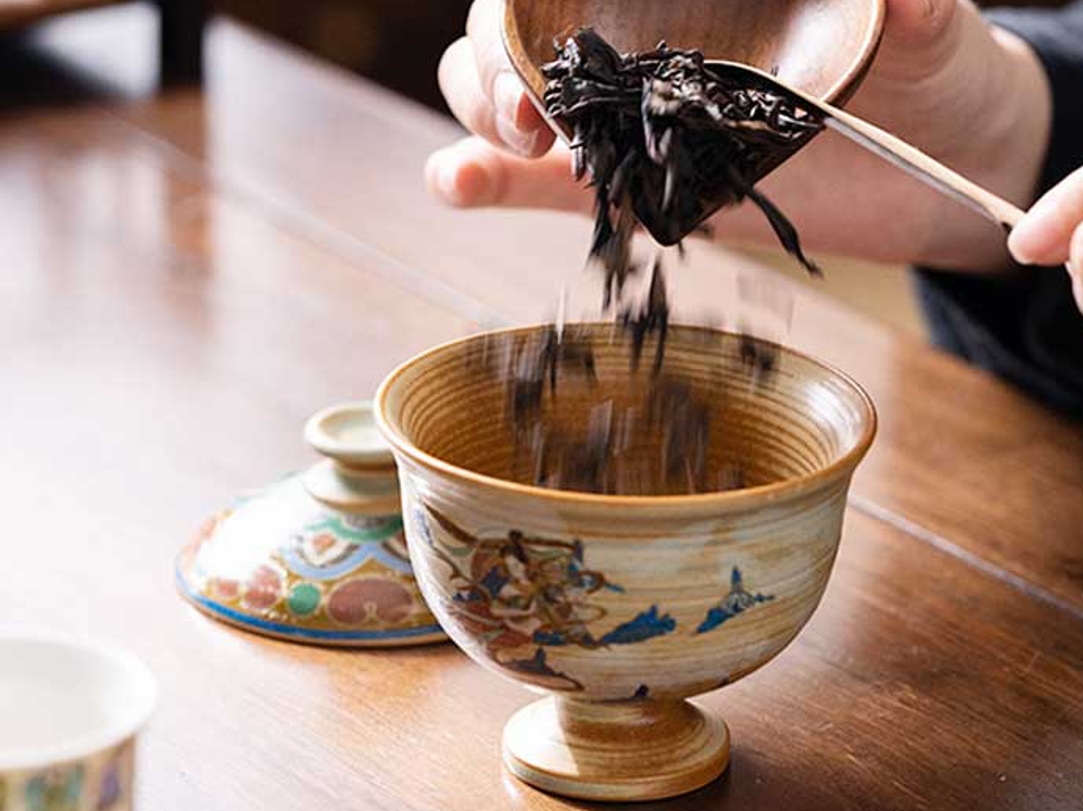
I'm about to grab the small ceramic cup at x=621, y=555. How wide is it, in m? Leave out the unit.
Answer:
0.091
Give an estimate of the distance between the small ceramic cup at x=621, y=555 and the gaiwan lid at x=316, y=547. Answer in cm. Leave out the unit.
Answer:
12.6
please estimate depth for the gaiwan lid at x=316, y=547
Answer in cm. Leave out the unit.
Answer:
72.1
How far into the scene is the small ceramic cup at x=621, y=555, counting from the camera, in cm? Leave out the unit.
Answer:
61.4
